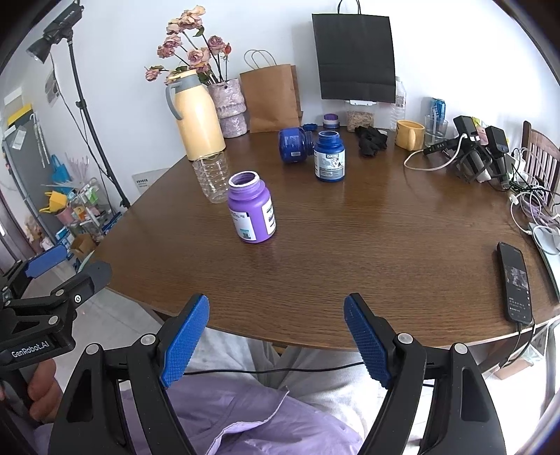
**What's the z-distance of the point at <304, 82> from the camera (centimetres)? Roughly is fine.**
63 cm

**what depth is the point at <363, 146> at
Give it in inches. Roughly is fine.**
20 in

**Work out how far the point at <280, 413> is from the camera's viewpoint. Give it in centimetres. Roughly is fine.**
19 cm

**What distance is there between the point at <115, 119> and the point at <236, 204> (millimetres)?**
1302 mm

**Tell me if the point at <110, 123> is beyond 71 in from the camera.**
no

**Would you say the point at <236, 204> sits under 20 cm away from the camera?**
no

